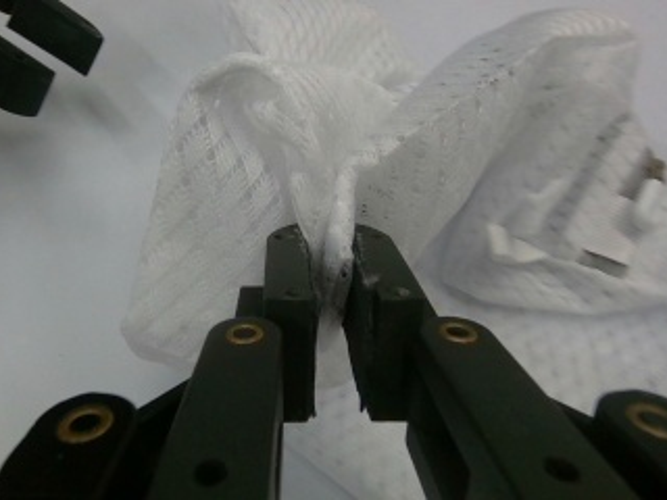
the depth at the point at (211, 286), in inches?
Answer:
5.7 in.
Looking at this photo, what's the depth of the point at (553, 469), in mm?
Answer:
51 mm.
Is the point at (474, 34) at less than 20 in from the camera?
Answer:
Yes.
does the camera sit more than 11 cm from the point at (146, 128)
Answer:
Yes.
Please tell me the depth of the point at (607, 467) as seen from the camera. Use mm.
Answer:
51 mm.
